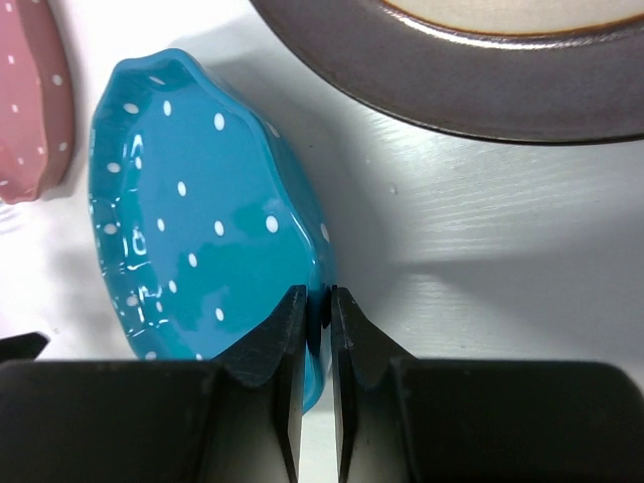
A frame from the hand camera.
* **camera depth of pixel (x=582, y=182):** 12 cm
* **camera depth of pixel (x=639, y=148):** 11 cm
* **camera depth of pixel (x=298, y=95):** 17 cm
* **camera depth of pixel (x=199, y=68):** 15 cm
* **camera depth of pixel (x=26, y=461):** 3 cm
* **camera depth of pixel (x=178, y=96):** 19 cm
